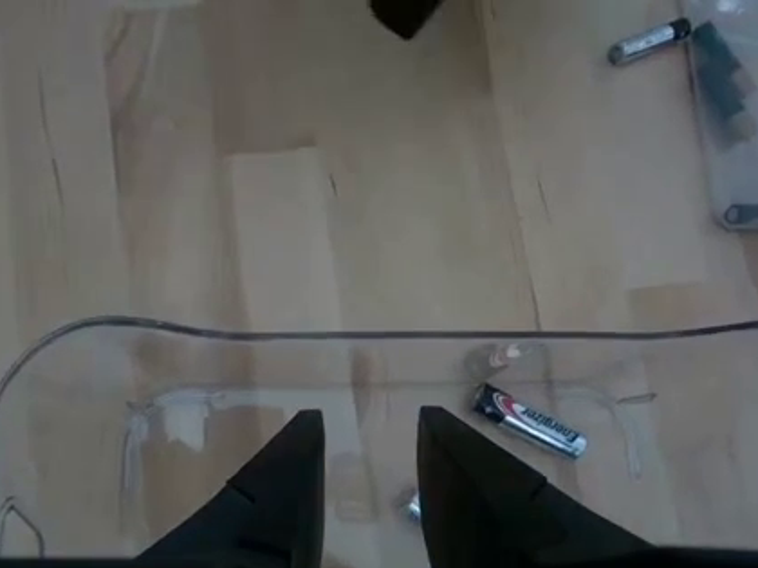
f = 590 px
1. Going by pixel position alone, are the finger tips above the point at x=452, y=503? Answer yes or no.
yes
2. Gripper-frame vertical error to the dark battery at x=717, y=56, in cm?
up: 8.2 cm
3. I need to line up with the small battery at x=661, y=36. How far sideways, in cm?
right: 17.0 cm
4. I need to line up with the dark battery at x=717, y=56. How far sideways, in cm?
right: 20.1 cm
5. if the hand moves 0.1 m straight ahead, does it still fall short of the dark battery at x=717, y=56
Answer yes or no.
yes
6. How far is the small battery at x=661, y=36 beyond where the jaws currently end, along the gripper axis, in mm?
about 233 mm
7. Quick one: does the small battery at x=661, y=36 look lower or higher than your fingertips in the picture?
higher
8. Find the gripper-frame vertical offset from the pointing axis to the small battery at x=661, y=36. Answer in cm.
up: 9.1 cm
